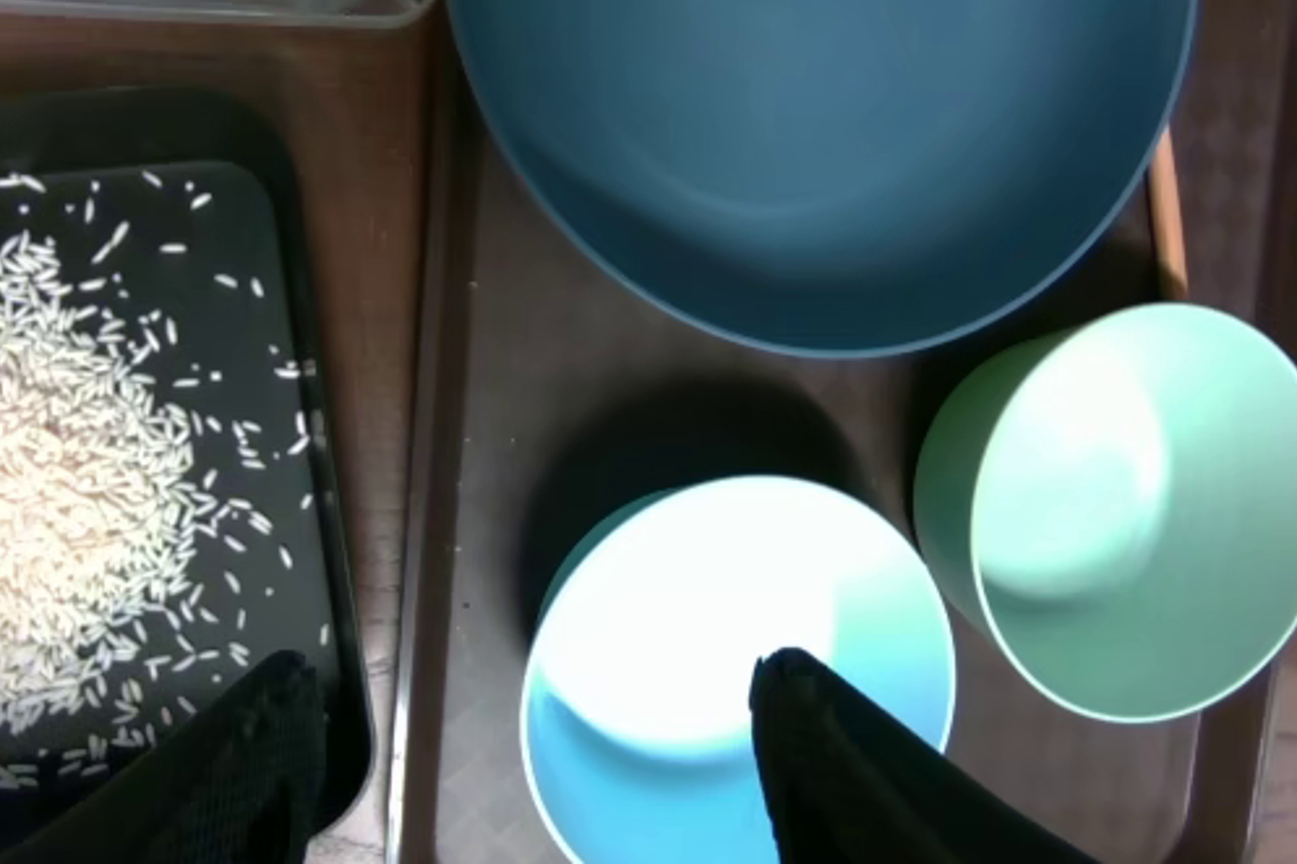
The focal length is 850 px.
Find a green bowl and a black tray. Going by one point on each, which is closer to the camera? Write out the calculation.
Green bowl: at (1126, 486), depth ≈ 28.1 cm
Black tray: at (82, 142), depth ≈ 22.3 cm
Depths: 22.3 < 28.1
Answer: black tray
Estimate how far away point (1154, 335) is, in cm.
24.8
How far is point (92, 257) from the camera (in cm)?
22.6
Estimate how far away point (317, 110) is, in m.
0.234
